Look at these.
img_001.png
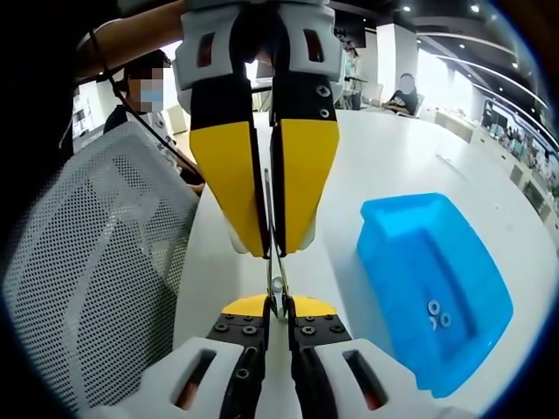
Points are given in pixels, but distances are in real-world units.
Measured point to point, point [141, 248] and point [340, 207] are 23.4 cm apart.
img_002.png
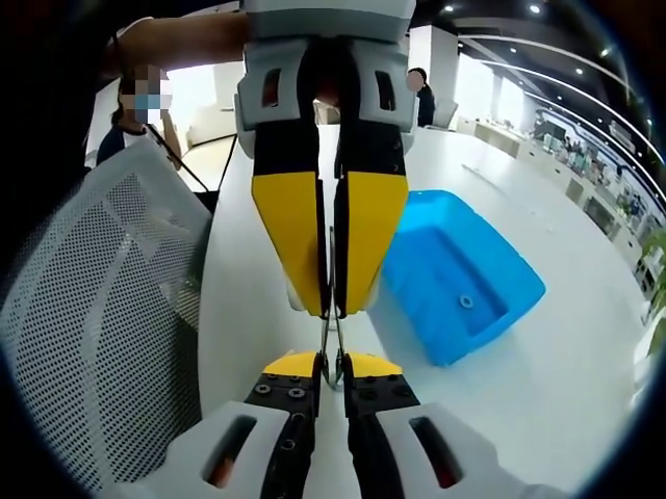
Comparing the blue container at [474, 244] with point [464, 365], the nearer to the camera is point [464, 365].
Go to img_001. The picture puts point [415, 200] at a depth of 14.8 cm.
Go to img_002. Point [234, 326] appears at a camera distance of 16.2 cm.
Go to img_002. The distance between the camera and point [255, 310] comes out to 17.6 cm.
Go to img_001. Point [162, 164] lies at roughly 20.4 cm from the camera.
